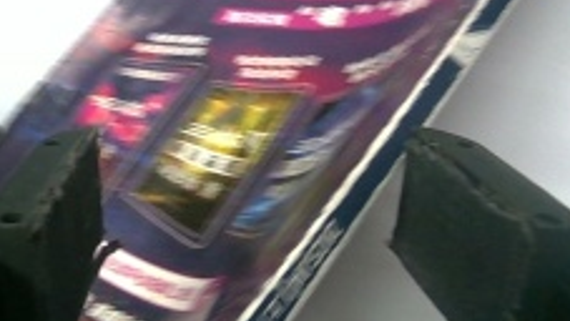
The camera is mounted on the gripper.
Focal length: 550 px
the spot at [26, 307] observed depth: 0.067 m.
the spot at [119, 287] depth estimate: 0.159 m.
3D dist the spot at [455, 184] to the spot at [119, 287]: 0.110 m.
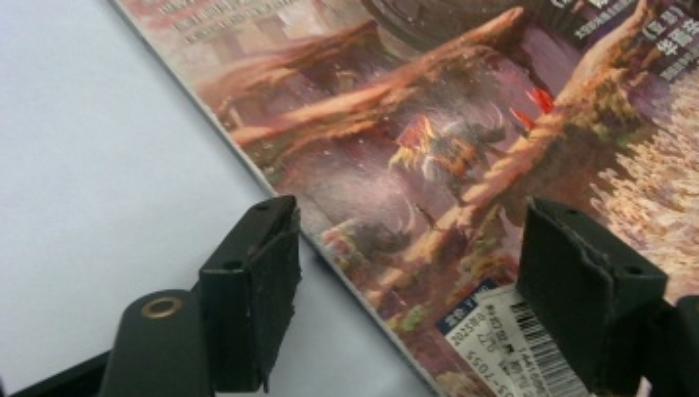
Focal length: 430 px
the spot at [637, 300] observed depth: 0.063 m.
the spot at [696, 8] depth estimate: 0.166 m.
3D dist the spot at [696, 8] to the spot at [446, 231]: 0.155 m.
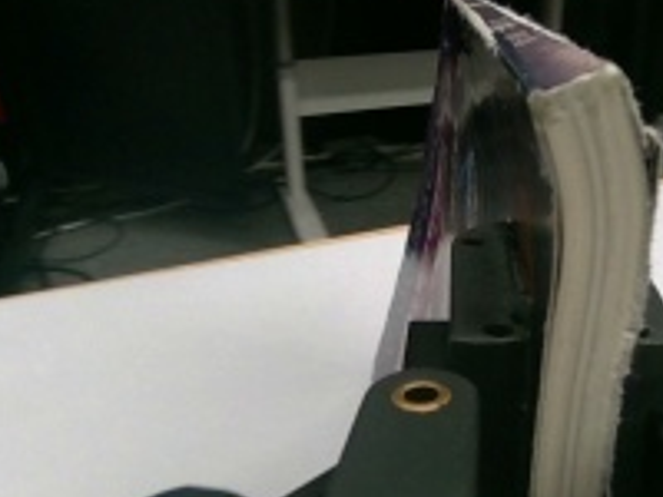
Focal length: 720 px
the spot at [422, 41] observed depth: 1.908 m.
the spot at [369, 478] depth estimate: 0.063 m.
3D dist the spot at [104, 266] to the spot at [11, 425]: 1.425 m.
